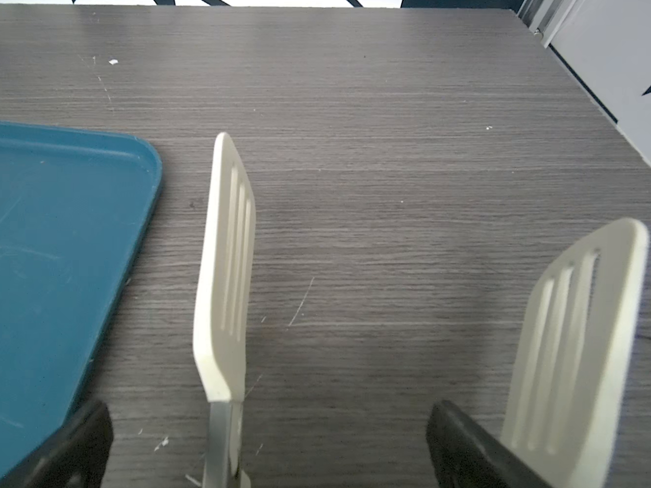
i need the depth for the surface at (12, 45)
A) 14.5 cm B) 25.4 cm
B
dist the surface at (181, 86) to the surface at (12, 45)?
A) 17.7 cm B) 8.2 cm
A
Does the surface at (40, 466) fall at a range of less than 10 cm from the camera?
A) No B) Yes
B
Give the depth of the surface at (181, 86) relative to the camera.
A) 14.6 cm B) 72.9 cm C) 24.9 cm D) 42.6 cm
C
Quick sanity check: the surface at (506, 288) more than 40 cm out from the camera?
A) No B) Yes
A
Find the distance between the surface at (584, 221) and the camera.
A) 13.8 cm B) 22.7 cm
B
